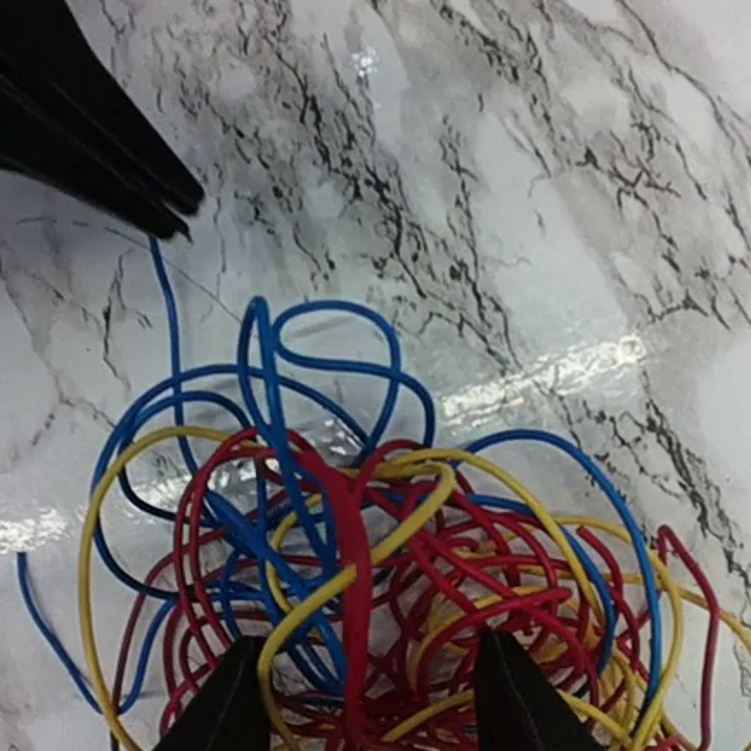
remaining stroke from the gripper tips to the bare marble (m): 0.073
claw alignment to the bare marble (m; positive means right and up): [0.061, 0.069]
